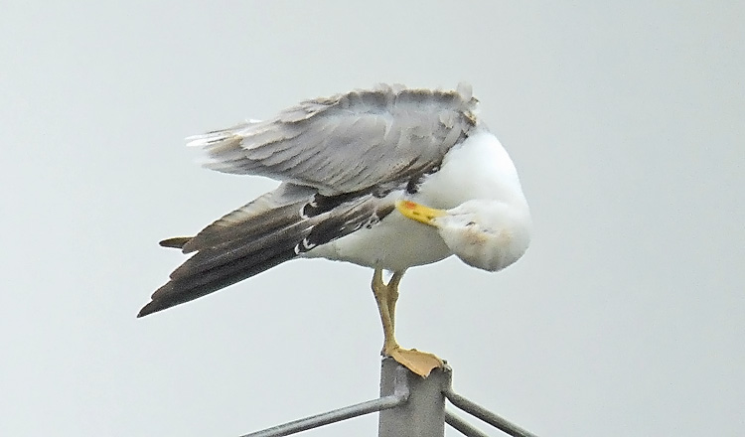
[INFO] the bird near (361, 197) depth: 5 feet
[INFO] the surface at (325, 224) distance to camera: 5 feet
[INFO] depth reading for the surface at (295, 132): 5 feet
